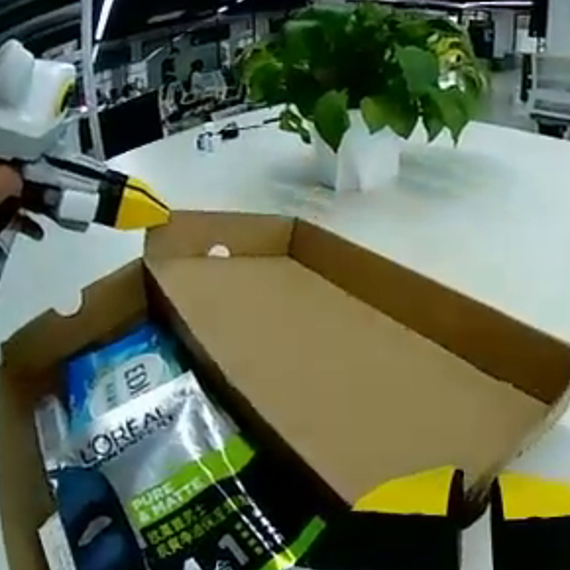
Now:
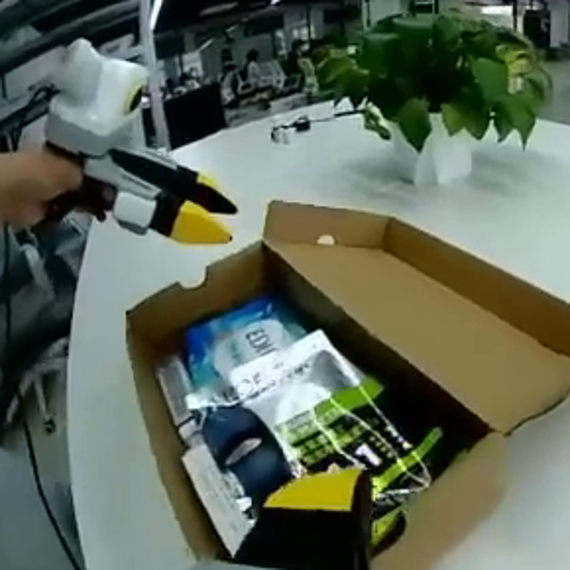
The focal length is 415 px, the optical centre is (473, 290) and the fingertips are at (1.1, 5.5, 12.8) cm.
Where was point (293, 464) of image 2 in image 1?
[145, 555]
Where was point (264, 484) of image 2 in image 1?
out of view
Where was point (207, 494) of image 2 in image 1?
out of view
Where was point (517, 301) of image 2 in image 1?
[447, 316]
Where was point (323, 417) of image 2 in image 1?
[181, 492]
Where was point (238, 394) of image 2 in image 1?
[96, 453]
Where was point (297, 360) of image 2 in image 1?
[163, 410]
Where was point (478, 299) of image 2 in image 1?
[399, 315]
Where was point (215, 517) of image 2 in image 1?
out of view
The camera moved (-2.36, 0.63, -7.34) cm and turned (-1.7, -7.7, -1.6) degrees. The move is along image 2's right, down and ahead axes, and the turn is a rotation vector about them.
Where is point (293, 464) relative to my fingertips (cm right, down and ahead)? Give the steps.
Same point in image 1: (145, 555)
Lens distortion: too large to triangulate
Depth ≈ 19.5 cm
Right of the camera ≈ -9.8 cm
Down from the camera ≈ 9.4 cm
From the fingertips = (right, down, depth) - fingertips = (-9.8, 9.4, 19.5) - (1.1, 5.5, 12.8) = (-10.9, 3.9, 6.7) cm
Would closing now pinch that exact spot? no
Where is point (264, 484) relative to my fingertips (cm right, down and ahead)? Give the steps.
Same point in image 1: out of view, so can't triangulate
Depth ≈ 18.1 cm
Right of the camera ≈ -11.0 cm
Down from the camera ≈ 10.3 cm
From the fingertips = (right, down, depth) - fingertips = (-11.0, 10.3, 18.1) - (1.1, 5.5, 12.8) = (-12.1, 4.8, 5.3) cm
Would closing now pinch that exact spot? no
